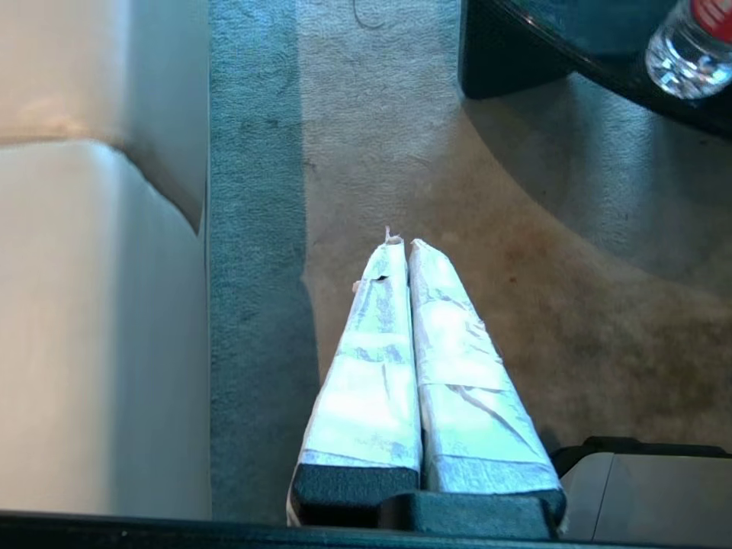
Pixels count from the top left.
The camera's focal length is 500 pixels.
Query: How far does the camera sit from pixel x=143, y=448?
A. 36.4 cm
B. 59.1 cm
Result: A. 36.4 cm
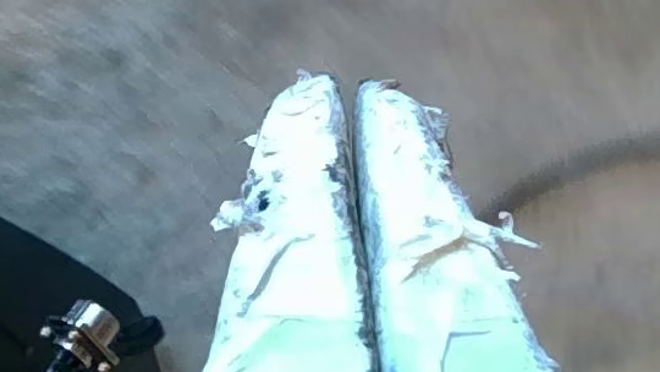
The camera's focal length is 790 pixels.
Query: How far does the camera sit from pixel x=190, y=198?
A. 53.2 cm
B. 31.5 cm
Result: A. 53.2 cm
